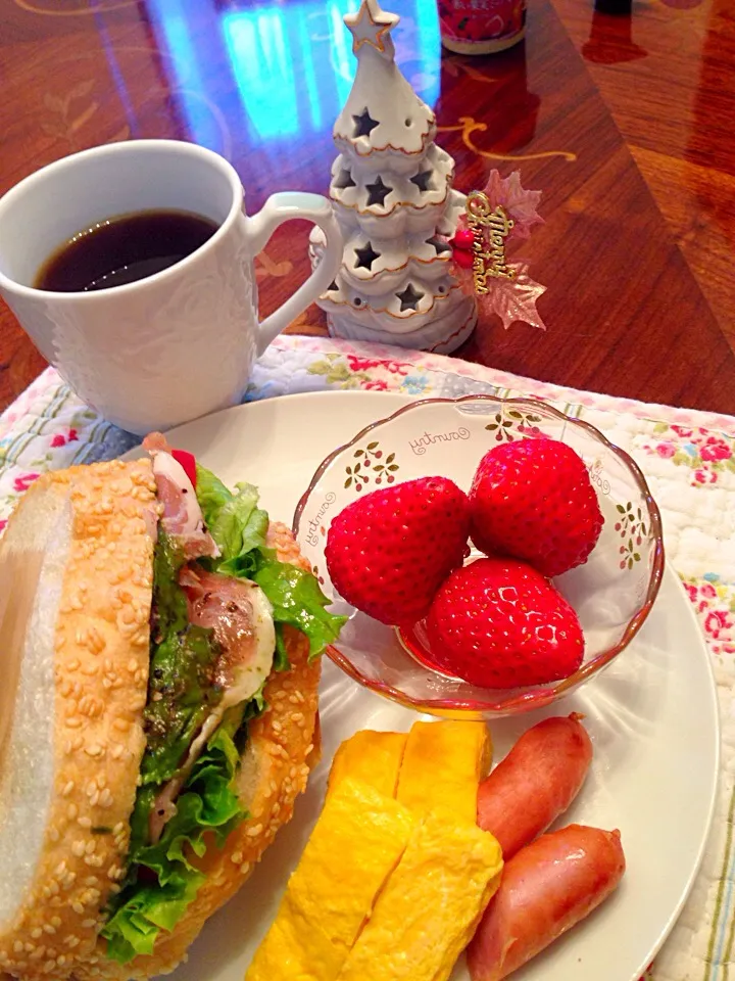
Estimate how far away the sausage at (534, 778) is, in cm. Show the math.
Opposite edges: (585, 729), (484, 830)
Actual size ~ 3.7 cm
Size in pixels = sqrt((585 - 484)**2 + (830 - 729)**2) = 143 px
Focal length ~ 1050 px
Depth = focal length * actual size / size in pixels = 1050 * 3.7 / 143 = 27.2 cm
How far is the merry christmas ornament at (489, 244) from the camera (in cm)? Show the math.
Opposite edges: (497, 170), (505, 328)
Actual size ~ 5.4 cm
Size in pixels = sqrt((505 - 497)**2 + (328 - 170)**2) = 158 px
Depth = focal length * actual size / size in pixels = 1050 * 5.4 / 158 = 35.9 cm
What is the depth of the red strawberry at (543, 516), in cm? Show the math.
Opposite edges: (547, 437), (547, 577)
Actual size ~ 4.0 cm
Size in pixels = 577 - 437 = 140 px
Depth = focal length * actual size / size in pixels = 1050 * 4.0 / 140 = 30.0 cm
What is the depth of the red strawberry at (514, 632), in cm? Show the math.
Opposite edges: (425, 629), (581, 629)
Actual size ~ 4.3 cm
Size in pixels = 581 - 425 = 156 px
Depth = focal length * actual size / size in pixels = 1050 * 4.3 / 156 = 28.9 cm
